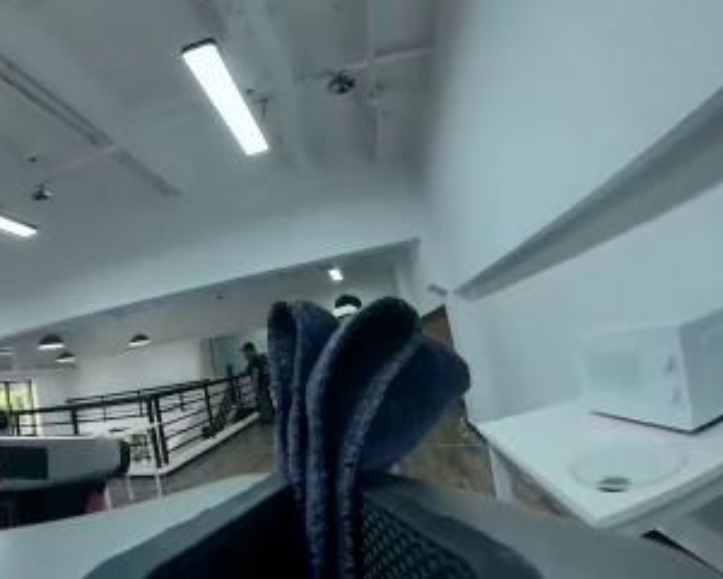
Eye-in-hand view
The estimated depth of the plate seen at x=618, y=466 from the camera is 0.66 metres.
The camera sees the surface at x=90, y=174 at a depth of 3.36 metres.
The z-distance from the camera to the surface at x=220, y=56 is 1.78 metres.
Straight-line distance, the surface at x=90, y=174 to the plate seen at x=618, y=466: 4.80 metres.
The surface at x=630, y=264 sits 1.31 metres from the camera.
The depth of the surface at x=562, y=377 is 2.05 metres.
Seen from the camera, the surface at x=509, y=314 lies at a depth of 2.77 metres.
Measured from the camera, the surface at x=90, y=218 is 4.01 metres away.
